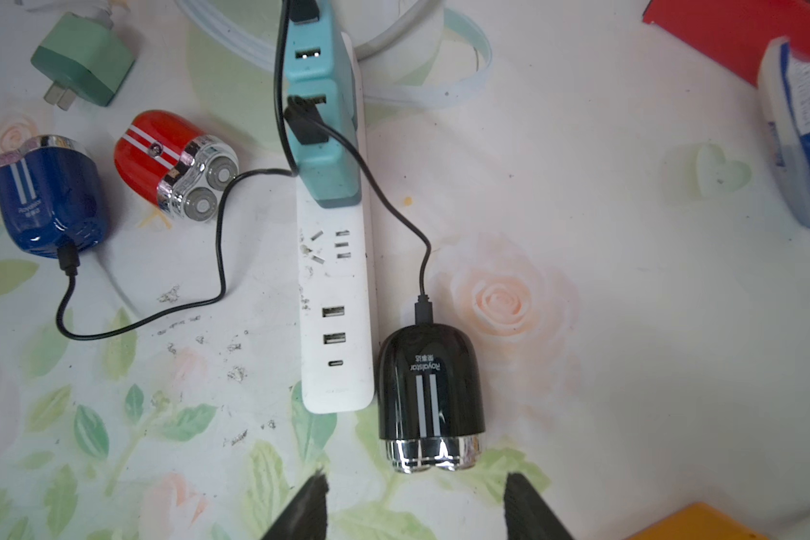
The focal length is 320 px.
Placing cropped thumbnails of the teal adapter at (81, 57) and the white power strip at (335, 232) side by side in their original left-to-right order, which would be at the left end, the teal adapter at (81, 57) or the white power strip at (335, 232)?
the teal adapter
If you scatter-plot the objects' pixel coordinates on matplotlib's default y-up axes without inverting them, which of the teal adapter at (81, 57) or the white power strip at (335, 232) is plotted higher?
the white power strip
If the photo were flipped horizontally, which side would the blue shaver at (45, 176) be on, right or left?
right
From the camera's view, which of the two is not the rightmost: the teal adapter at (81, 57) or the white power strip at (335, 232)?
the teal adapter
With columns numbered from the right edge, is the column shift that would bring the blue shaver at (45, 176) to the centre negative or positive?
negative
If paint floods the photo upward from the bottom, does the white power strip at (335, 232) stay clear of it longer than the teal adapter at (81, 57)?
no
